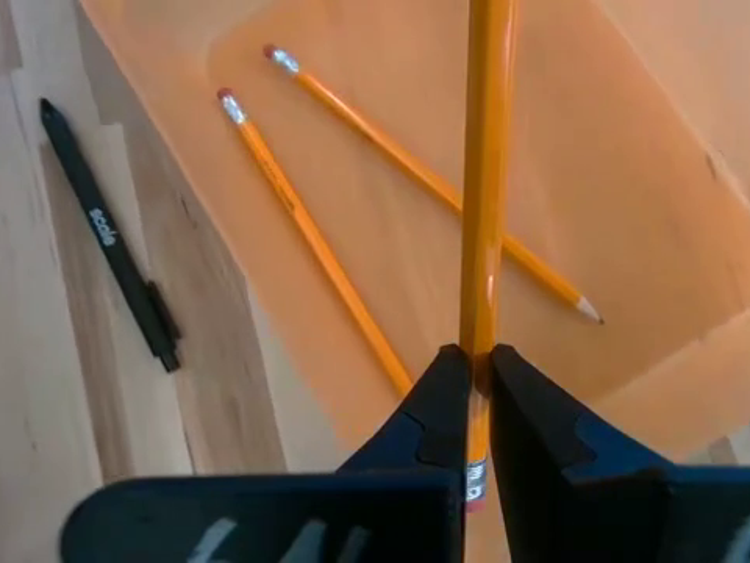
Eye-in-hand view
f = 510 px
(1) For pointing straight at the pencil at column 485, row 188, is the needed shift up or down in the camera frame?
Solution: up
